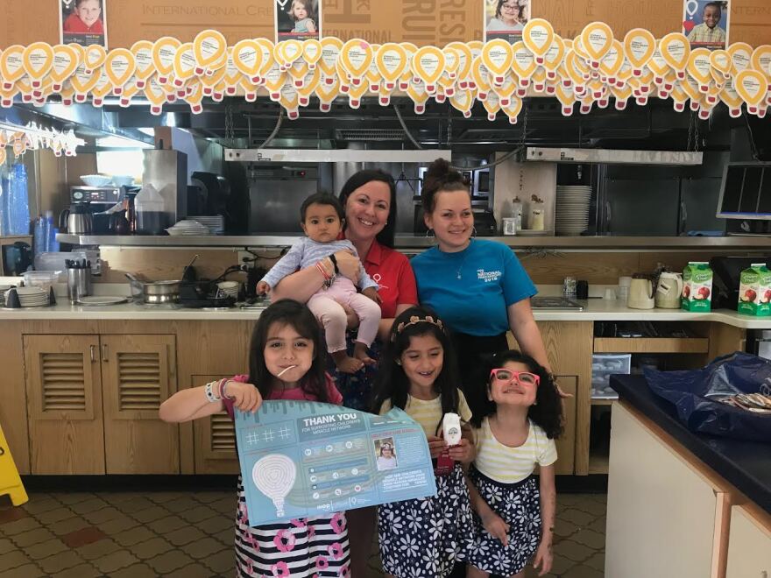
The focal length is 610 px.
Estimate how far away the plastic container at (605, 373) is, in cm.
324.4
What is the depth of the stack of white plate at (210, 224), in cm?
424.2
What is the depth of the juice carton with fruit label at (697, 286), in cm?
324.8
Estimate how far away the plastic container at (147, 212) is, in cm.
382.0
